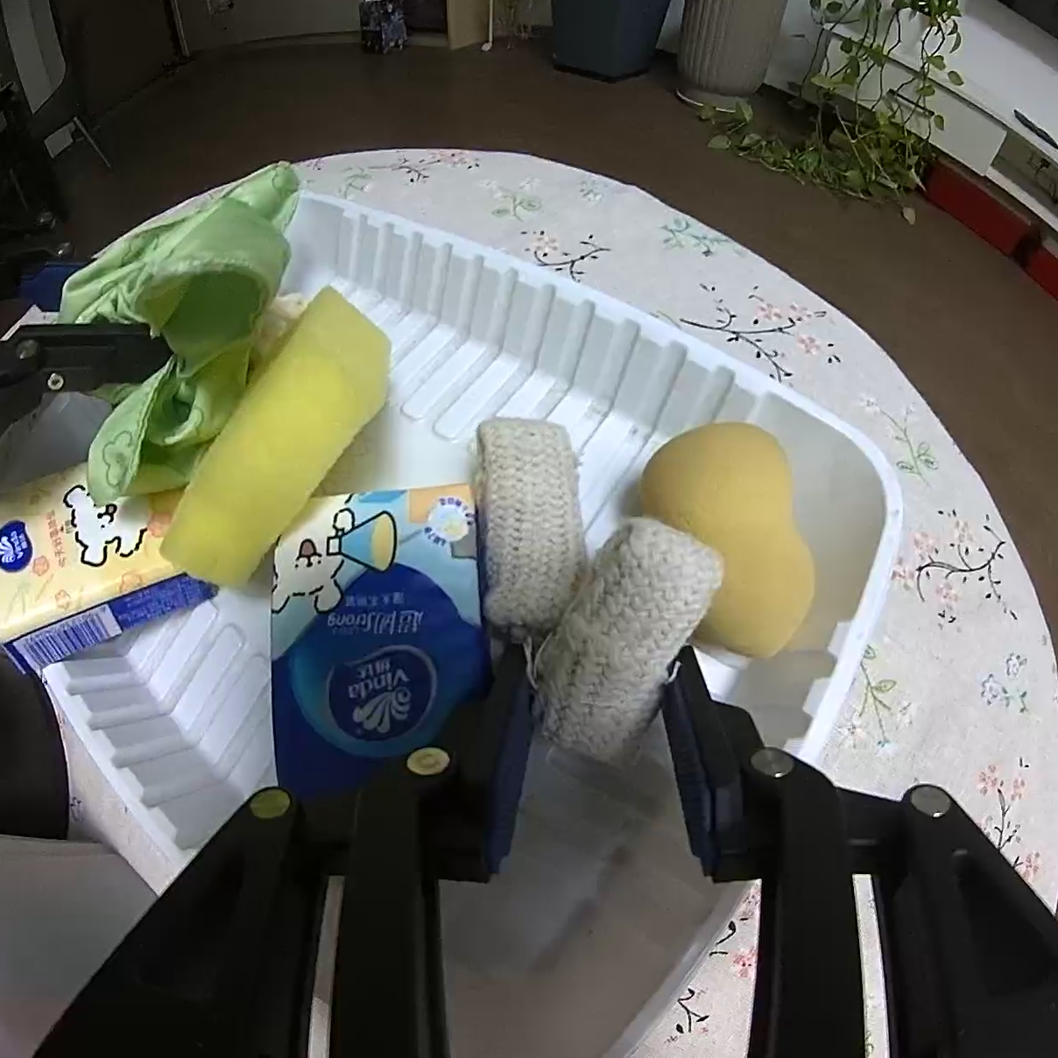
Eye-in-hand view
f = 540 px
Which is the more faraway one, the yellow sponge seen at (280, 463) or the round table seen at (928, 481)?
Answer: The round table is further.
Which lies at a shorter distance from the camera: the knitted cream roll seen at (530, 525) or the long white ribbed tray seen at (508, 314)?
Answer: The closer one is the knitted cream roll.
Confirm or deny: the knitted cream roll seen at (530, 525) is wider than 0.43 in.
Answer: Yes
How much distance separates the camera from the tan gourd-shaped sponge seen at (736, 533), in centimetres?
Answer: About 11.9 cm.
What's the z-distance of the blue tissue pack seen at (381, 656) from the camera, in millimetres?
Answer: That's 106 mm.
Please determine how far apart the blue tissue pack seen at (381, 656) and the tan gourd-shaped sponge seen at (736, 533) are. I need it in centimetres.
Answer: It's about 8.3 cm.
